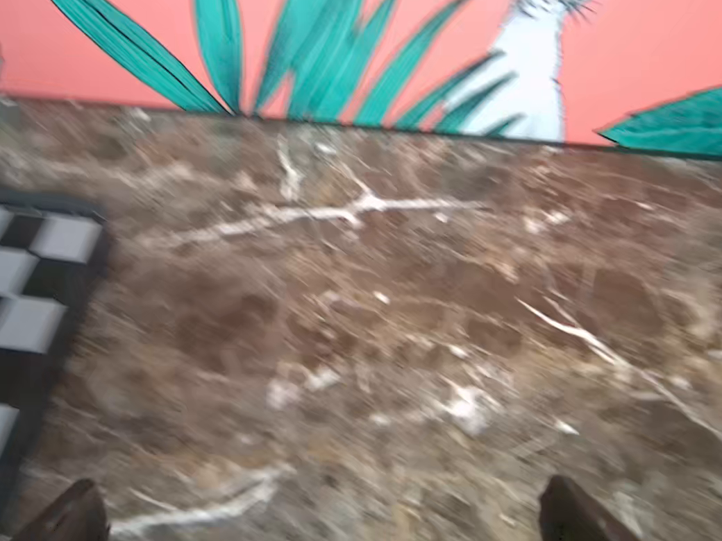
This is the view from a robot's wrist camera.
Is pixel x=30, y=77 farther from the camera than pixel x=625, y=138, or is it the other way around? pixel x=625, y=138
which one closer to camera, pixel x=499, y=329 or pixel x=704, y=47? pixel x=499, y=329
How far is pixel x=62, y=374 from me, looking through this camera in mm? 256 millimetres
what is distance of pixel x=35, y=53 to the camera
(Unit: mm) 369 millimetres
What's the distance from my viewpoint to pixel x=44, y=427 in mm? 243 millimetres
